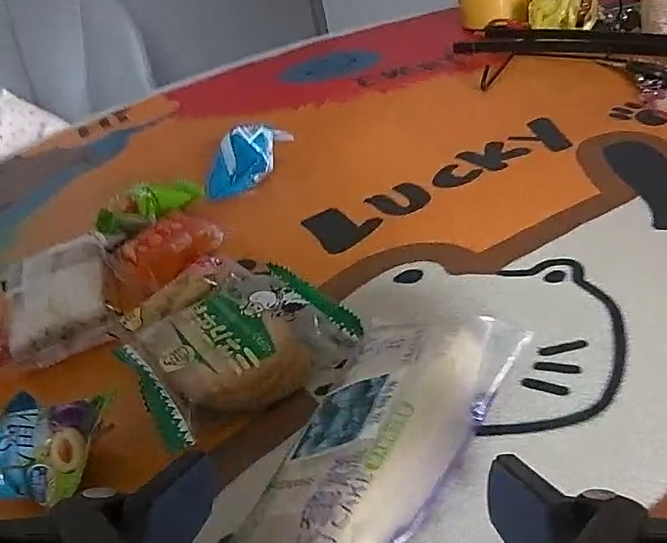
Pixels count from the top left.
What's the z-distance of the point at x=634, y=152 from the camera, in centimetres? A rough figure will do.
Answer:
31
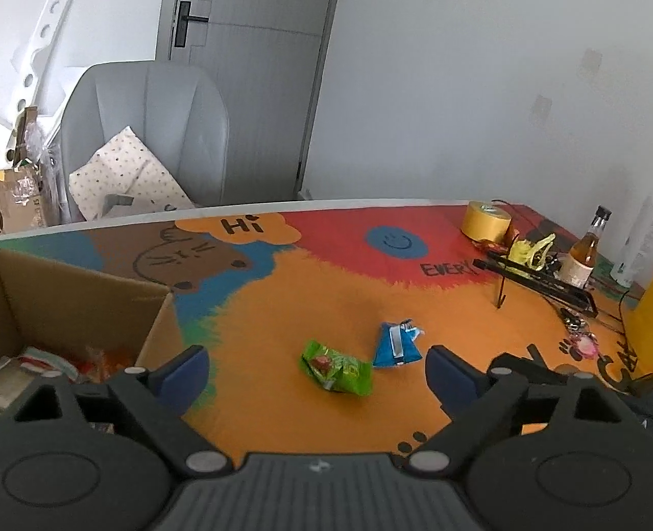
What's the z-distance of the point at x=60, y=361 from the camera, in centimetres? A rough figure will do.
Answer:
22
